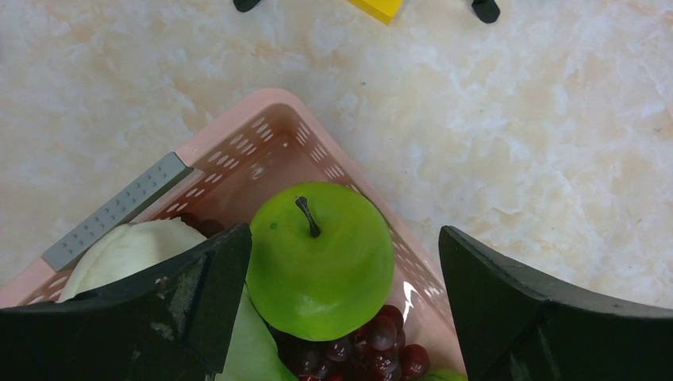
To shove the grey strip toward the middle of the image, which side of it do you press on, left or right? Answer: left
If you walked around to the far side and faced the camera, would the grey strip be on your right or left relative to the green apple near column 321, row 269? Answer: right
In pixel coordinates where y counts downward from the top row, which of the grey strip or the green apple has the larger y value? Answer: the green apple
